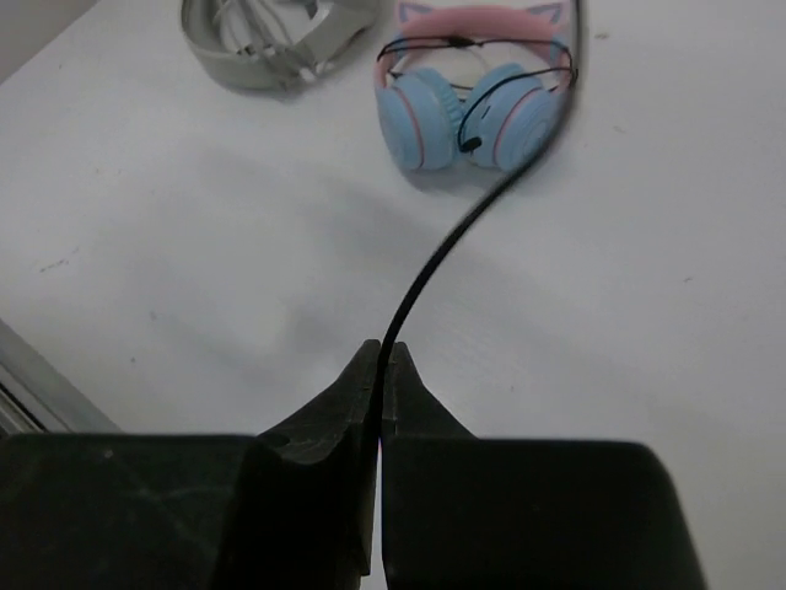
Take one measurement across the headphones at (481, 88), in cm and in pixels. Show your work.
Actual size ≈ 16.1 cm
Edges: (376, 88), (566, 88)
Apparent size = 566 - 376 = 190 px
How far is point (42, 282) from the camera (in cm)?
44.1
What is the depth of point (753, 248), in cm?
36.7
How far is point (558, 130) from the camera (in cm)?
43.3
